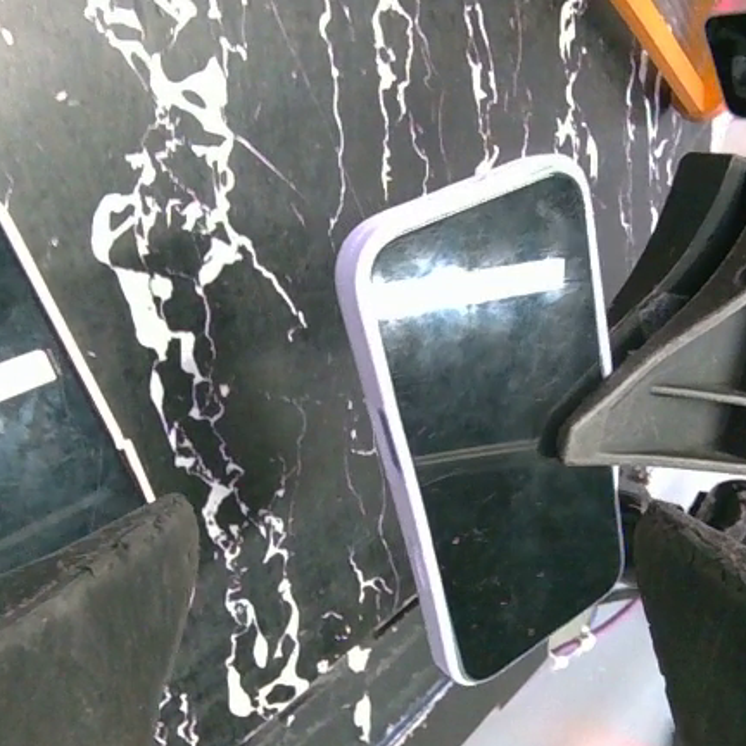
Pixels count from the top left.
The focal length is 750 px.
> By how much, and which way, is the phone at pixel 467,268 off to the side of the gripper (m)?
0.013 metres to the right, roughly.
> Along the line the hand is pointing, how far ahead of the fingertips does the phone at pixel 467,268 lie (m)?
The phone at pixel 467,268: 0.063 metres.
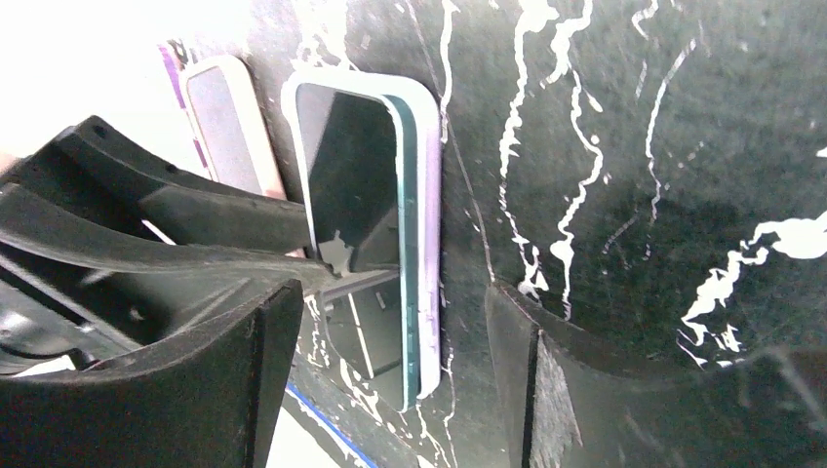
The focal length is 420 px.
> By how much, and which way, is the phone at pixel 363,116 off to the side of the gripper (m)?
0.010 metres to the left, roughly.
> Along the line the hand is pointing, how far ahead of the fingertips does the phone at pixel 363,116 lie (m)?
The phone at pixel 363,116: 0.049 metres.
